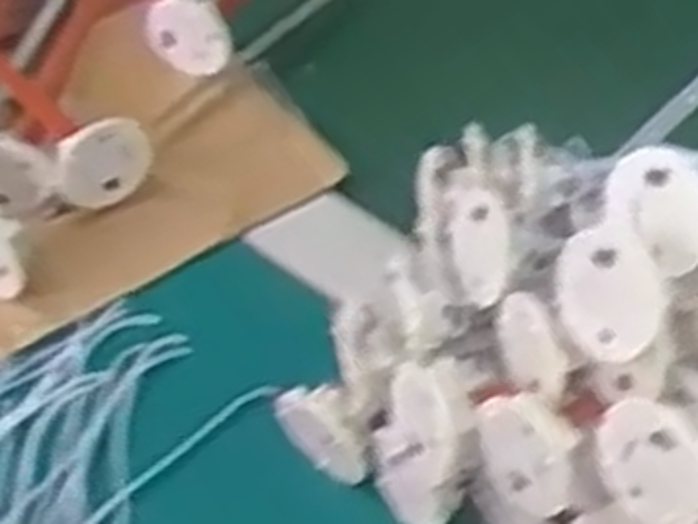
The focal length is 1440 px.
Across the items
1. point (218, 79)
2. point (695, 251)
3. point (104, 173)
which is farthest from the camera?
point (218, 79)

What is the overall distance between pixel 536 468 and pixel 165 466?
164 mm

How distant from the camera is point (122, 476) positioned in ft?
1.763

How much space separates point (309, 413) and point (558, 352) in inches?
4.19

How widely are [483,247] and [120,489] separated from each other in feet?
0.530

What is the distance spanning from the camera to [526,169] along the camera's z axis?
522 millimetres

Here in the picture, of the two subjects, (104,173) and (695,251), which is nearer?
(695,251)

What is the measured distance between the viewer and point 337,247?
2.065 feet

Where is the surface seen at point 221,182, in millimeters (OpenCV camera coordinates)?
(-52, -33, 620)

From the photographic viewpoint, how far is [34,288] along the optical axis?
23.88 inches

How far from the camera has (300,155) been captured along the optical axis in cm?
62.9

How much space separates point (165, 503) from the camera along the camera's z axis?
53.0 cm

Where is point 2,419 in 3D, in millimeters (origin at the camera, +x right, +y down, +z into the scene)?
(-127, 59, 571)

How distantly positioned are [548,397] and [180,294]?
0.655 feet

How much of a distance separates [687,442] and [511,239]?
102 millimetres

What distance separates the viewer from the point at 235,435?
53.9 cm

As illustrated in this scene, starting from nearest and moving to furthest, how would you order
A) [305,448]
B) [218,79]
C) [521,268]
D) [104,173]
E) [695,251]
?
[695,251], [521,268], [305,448], [104,173], [218,79]

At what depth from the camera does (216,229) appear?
2.012 ft

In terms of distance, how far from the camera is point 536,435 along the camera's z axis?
1.383 ft

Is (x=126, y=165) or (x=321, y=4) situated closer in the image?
(x=126, y=165)

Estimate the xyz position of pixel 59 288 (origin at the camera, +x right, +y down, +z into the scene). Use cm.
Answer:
(-11.3, 1.0, 60.5)

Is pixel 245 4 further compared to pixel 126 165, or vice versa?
pixel 245 4

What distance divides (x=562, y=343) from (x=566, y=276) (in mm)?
27
